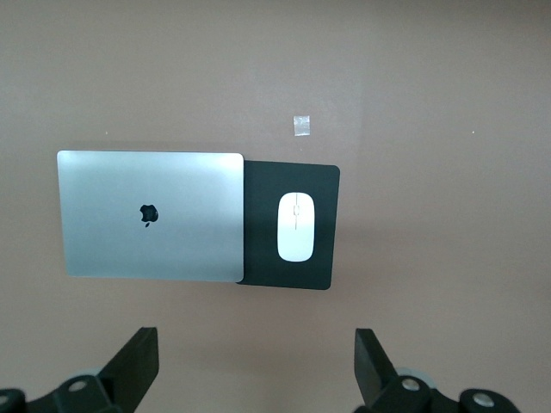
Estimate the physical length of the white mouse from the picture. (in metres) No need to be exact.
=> 0.11 metres
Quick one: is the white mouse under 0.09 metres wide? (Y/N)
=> Y
